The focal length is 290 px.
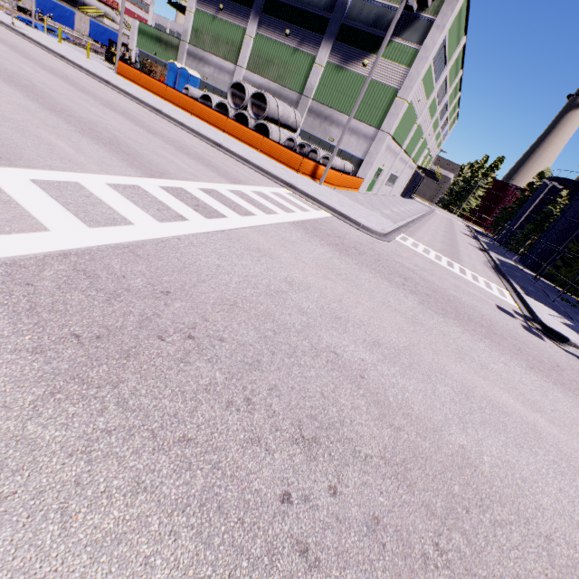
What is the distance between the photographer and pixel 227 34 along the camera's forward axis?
28.4 meters

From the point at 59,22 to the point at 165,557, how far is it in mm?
53253

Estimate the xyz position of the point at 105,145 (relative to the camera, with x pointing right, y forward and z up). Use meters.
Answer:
(-5.58, 8.78, 4.38)

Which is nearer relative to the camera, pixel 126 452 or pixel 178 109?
pixel 126 452

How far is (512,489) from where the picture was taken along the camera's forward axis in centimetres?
386

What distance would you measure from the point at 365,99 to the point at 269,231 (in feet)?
73.7

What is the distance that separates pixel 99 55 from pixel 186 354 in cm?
4882

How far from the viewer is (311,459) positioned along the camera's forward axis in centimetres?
305

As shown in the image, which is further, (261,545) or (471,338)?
(471,338)

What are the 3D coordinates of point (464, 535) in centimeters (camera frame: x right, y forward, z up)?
(184, 304, -258)

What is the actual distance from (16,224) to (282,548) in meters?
5.29

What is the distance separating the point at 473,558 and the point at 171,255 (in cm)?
564

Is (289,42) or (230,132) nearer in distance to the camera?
(230,132)

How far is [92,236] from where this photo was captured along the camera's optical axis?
4.71 m

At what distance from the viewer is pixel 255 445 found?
2.93 meters

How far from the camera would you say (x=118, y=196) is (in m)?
6.27

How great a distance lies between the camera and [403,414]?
421 centimetres

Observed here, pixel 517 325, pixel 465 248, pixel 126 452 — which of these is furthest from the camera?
pixel 465 248

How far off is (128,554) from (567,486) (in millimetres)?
5942

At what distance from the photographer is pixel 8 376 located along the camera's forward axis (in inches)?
99.7

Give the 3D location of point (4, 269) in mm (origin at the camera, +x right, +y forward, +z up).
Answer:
(-3416, 3465, 244)

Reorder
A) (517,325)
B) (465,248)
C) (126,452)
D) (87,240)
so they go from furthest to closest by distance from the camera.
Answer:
(465,248), (517,325), (87,240), (126,452)

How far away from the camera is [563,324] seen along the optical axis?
43.7 ft
